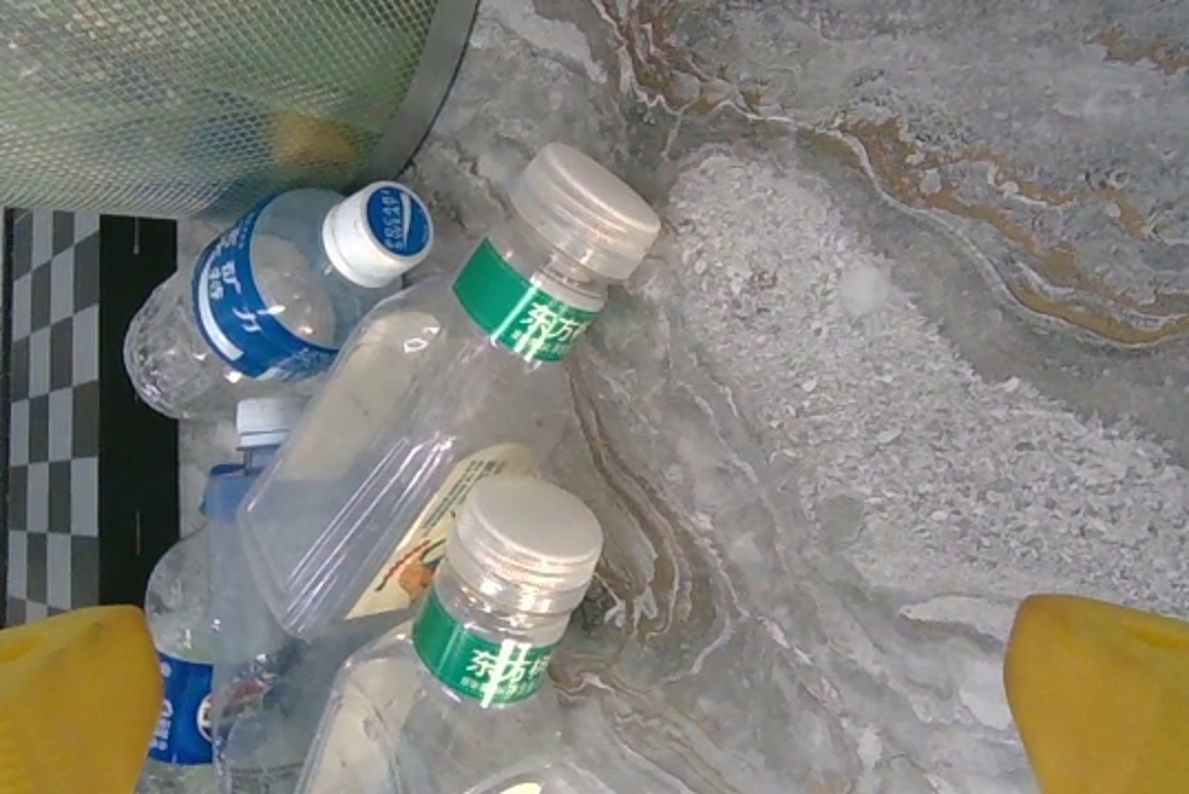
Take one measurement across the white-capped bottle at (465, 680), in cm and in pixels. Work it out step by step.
True size ≈ 5.9 cm
Edges: (370, 647), (560, 714)
Size in the image = √((560 - 370)² + (714 - 647)²) = 201 px
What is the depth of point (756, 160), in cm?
22.7
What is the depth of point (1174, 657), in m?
0.07
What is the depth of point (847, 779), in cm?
20.0
